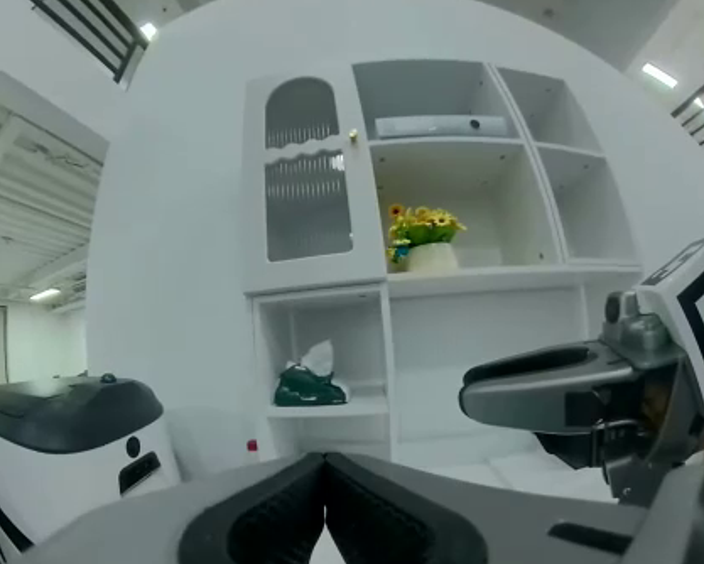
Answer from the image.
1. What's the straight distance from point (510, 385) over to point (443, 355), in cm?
roughly 61.3 centimetres
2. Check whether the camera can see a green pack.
yes
